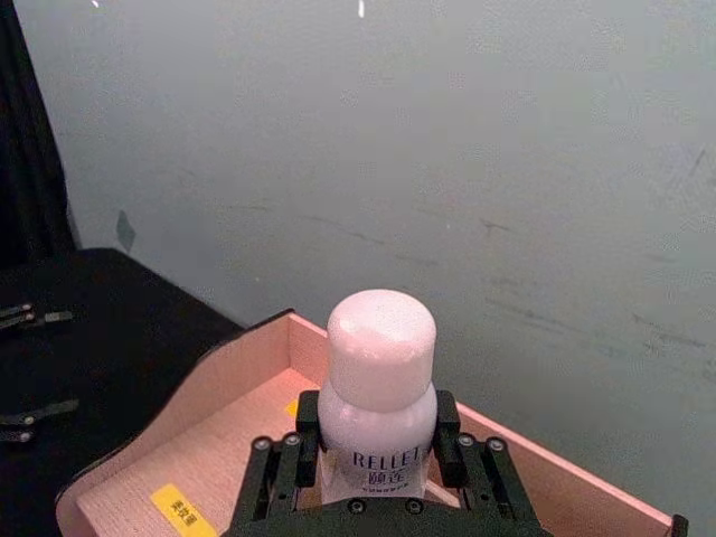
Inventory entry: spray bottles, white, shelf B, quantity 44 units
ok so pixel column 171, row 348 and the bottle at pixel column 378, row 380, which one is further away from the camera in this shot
pixel column 171, row 348
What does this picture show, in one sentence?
It shows a white bottle labelled RELLET held between the jaws of a black gripper, over a light wooden box in front of a grey wall.
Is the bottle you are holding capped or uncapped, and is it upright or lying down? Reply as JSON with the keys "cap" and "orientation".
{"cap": "capped", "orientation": "upright"}
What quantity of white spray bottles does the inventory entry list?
The entry lists 44 units.
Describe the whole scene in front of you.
A black gripper is holding a white bottle with a rounded white cap and dark lettering on its front. Behind it is a light wooden tray or box with yellow labels, resting near a black-covered surface. A plain greyish wall with some scuff marks fills the background.
